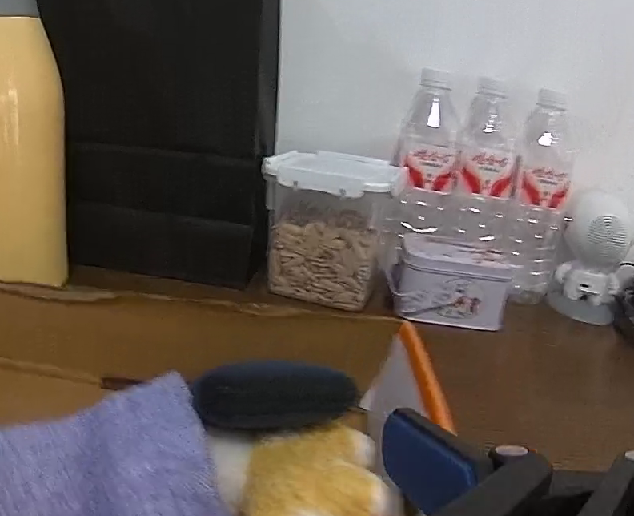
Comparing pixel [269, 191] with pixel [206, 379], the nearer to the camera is pixel [206, 379].
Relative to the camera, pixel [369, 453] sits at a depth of two hundred sixty-six millimetres.
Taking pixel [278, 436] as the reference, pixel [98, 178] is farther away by three hundred two millimetres.
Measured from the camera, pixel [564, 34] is five hundred seventy-seven millimetres away.
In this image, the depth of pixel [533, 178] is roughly five hundred seventy-eight millimetres.
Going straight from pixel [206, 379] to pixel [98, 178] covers three hundred seventy-six millimetres.
